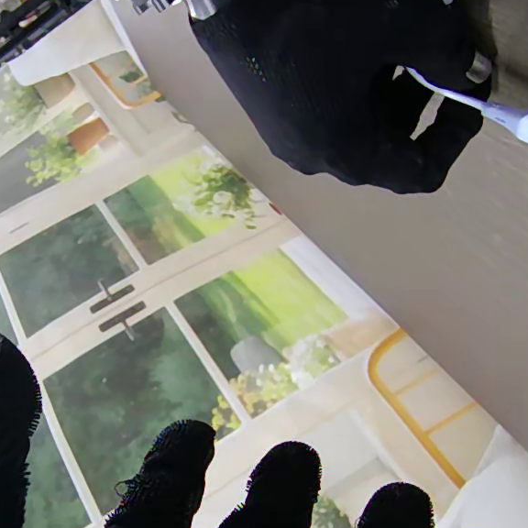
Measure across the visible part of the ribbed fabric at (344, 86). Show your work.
Real span ≈ 12.5 cm
Opposite edges: (228, 86), (489, 86)
Span in pixels = 489 − 228 = 261 px
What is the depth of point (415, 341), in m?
0.570
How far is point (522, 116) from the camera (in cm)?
20.7
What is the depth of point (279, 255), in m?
0.694
